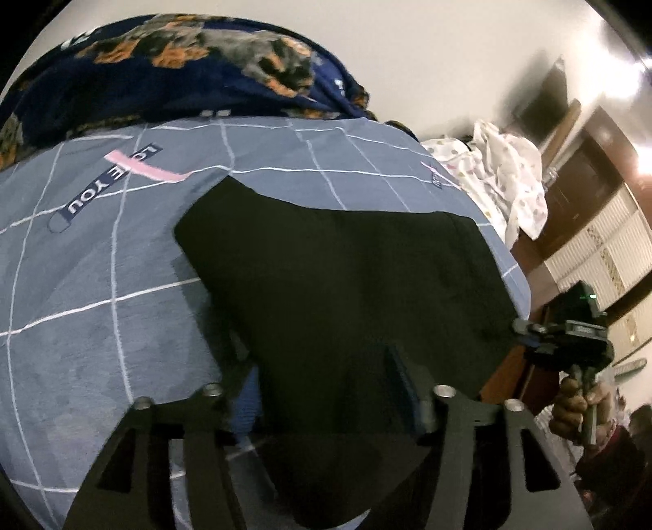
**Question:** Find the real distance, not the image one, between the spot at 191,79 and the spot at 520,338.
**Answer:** 51.1 cm

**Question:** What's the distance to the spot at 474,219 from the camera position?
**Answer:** 48.7 cm

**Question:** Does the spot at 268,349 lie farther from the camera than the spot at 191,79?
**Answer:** no

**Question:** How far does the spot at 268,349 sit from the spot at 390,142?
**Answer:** 54.9 cm

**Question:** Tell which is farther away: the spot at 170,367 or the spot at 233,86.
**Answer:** the spot at 233,86

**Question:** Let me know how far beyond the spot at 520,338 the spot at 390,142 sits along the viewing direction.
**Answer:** 30.2 cm

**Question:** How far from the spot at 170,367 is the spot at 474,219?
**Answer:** 59.2 cm

